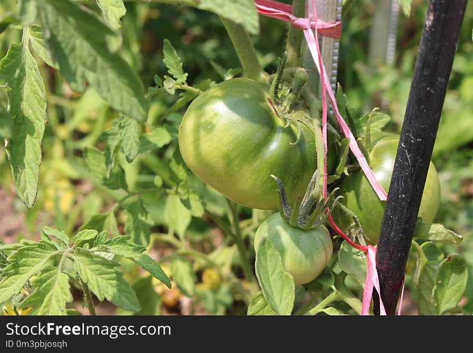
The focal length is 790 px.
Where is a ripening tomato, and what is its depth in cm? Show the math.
Position in the image: (246, 145)
Edge pixels: (189, 107), (306, 185)
Span in the image = √((306 - 189)² + (185 - 107)²) = 141 px
True span ≈ 8.2 cm
Distance = focal length × true span / span in the image = 790 × 8.2 / 141 = 45.9 cm
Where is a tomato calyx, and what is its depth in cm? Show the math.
Position in the image: (288, 98)
Edge pixels: (285, 52), (292, 144)
Span in the image = √((292 - 285)² + (144 - 52)²) = 92 px
True span ≈ 5.5 cm
Distance = focal length × true span / span in the image = 790 × 5.5 / 92 = 47.2 cm
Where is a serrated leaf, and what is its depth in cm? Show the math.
Position in the image: (274, 279)
Edge pixels: (261, 239), (286, 314)
Span in the image = √((286 - 261)² + (314 - 239)²) = 79 px
True span ≈ 4.3 cm
Distance = focal length × true span / span in the image = 790 × 4.3 / 79 = 43.0 cm
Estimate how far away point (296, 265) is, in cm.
44.3
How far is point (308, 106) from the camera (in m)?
0.488
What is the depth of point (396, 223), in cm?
44.8
